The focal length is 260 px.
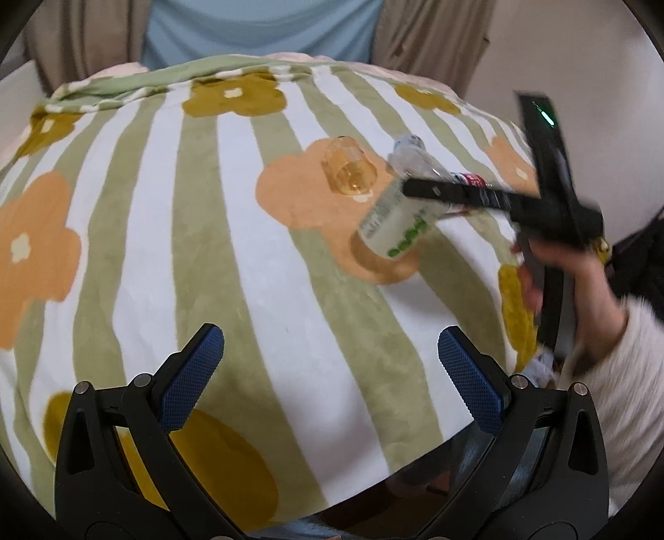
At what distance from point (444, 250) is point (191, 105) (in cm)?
55.4

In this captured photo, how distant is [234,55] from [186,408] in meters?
0.828

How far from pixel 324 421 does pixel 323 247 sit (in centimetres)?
18.1

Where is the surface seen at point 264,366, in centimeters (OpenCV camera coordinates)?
(-5.6, 9.2, 19.6)

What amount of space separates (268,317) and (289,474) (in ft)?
0.471

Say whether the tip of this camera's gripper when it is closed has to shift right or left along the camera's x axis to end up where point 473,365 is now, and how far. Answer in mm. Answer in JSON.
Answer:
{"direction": "right", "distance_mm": 52}

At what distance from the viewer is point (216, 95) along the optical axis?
17.85 inches

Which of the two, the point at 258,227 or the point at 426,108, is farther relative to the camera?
the point at 426,108

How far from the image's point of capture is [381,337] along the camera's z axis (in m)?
0.235

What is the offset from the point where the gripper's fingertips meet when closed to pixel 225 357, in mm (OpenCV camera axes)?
(-89, 50, 62)

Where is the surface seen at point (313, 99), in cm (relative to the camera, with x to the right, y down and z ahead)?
(-4.3, -36.3, 51.2)

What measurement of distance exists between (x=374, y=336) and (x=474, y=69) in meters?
1.452

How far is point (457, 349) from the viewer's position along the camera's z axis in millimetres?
92

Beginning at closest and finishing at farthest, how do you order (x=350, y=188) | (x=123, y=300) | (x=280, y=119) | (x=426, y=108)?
(x=123, y=300) < (x=350, y=188) < (x=280, y=119) < (x=426, y=108)

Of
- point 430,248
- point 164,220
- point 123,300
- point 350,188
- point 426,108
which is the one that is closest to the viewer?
point 123,300

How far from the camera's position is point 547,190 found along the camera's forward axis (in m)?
0.126

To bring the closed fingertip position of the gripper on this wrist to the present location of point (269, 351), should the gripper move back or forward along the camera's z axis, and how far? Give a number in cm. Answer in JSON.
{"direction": "forward", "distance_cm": 7.4}

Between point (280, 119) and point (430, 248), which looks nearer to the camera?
point (430, 248)

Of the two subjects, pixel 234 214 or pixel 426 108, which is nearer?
pixel 234 214

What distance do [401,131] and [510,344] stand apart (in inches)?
18.20

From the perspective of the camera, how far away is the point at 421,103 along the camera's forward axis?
0.586m

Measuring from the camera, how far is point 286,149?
1.274 feet

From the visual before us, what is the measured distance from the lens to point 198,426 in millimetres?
148

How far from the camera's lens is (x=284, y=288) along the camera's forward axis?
0.804 feet

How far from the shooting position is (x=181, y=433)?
5.47 inches

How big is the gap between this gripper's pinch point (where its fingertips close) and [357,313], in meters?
0.120

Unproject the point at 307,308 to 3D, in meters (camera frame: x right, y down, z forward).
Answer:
(-0.022, 0.049, 0.238)
